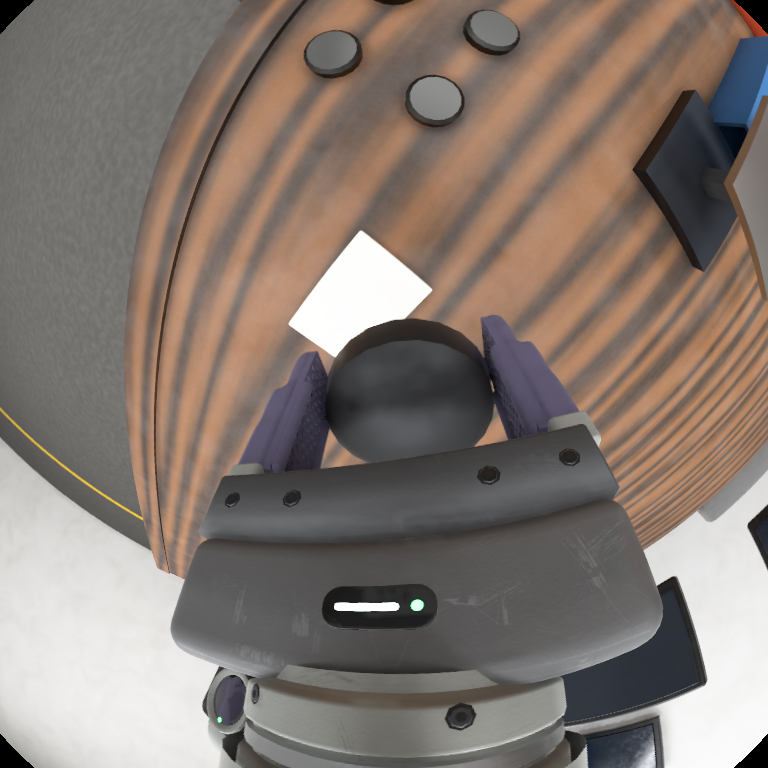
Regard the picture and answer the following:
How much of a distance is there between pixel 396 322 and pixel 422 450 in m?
0.058

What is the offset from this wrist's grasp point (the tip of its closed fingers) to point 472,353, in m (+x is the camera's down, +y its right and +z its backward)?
(0.000, 0.027, 0.028)

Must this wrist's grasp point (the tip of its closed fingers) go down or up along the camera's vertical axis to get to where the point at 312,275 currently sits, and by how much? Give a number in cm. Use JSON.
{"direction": "up", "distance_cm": 7.2}

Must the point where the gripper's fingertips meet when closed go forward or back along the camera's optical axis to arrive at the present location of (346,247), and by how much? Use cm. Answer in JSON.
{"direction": "forward", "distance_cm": 6.3}

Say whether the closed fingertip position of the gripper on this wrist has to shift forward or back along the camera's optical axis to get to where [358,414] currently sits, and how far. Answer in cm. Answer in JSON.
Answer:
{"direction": "back", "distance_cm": 2.4}

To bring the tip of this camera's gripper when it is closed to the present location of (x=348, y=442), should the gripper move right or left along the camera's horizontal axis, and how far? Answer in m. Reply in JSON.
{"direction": "left", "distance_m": 0.025}

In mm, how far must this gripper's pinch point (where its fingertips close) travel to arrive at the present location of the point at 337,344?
123

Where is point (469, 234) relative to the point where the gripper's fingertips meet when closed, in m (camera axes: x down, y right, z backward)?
(-0.098, 0.054, -0.056)

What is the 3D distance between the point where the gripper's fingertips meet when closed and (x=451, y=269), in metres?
0.113

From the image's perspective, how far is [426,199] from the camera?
0.641 feet

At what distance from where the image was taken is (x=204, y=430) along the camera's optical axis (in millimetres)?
337

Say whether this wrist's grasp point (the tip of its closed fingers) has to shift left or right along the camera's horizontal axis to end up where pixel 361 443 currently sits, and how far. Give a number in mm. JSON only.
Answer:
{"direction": "left", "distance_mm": 19}

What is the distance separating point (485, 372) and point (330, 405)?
0.067 meters

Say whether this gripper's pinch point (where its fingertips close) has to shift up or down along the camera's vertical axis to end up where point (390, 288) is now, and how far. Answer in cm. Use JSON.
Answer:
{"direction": "up", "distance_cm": 6.1}

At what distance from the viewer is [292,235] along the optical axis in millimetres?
212

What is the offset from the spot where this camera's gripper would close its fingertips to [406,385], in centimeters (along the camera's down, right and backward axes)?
(1.4, -0.1, 3.3)

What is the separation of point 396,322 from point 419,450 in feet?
0.191

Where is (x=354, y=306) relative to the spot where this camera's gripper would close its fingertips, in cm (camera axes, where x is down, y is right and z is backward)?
(-4.9, -3.3, -9.0)

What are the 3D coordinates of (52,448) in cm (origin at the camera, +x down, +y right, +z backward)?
(69.3, -356.1, -194.6)

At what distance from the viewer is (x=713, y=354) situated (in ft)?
0.807
